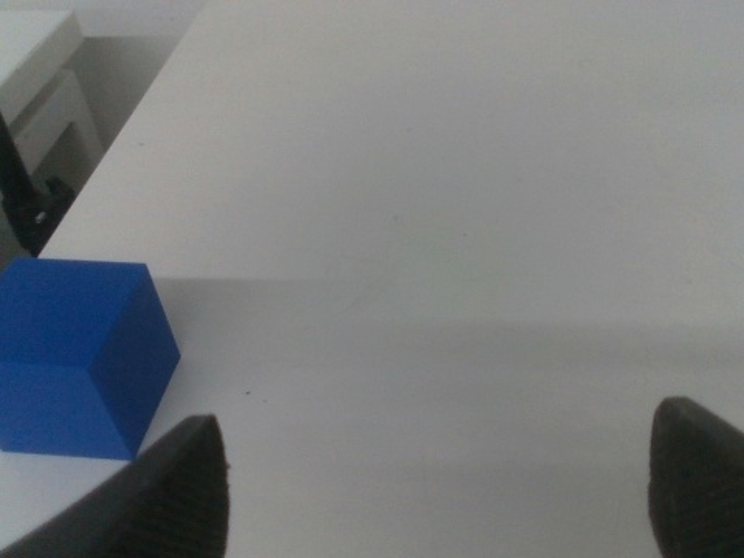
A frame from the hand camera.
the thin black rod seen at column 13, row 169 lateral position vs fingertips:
9.6 inches left
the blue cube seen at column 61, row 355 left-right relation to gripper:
Left
